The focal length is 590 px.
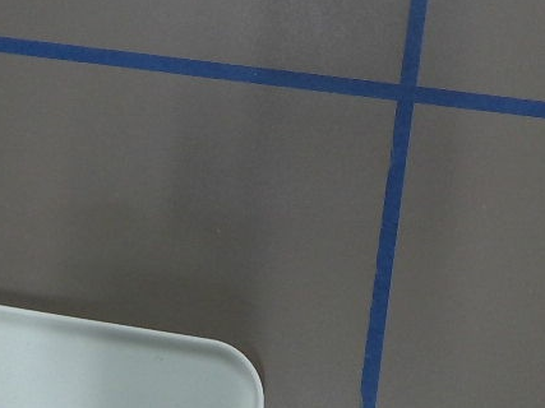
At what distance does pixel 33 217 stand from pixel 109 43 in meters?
0.12

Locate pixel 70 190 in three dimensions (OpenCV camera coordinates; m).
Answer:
(-0.125, -0.008, 0.360)

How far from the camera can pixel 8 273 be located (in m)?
0.36

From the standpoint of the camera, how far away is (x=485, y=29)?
0.36 m

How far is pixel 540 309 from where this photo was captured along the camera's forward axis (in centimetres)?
35.1

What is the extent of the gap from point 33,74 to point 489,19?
0.928 ft

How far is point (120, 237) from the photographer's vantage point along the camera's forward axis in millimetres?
358

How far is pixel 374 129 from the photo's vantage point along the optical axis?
36.0 cm

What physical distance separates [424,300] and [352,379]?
0.06 m

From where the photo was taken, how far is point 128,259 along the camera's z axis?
357mm

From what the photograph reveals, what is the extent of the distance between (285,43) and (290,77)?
0.02 m

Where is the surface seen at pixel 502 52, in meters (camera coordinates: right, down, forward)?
(0.138, -0.091, 0.362)

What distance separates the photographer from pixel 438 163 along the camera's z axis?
358mm

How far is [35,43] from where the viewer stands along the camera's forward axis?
0.37 m

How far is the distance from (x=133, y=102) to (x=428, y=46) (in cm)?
18.4

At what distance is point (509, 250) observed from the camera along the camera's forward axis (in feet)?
1.16

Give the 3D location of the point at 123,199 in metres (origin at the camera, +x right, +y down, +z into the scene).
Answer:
(-0.092, -0.003, 0.360)

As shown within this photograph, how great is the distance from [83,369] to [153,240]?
8.8cm
